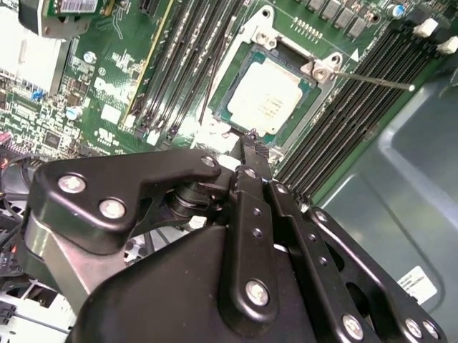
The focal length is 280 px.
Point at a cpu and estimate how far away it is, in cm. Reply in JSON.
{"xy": [265, 99], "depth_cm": 19.9}
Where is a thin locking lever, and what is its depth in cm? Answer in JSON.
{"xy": [371, 80], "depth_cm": 15.2}
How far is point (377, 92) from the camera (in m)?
0.20
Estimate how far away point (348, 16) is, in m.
0.17
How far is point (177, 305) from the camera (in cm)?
6.0
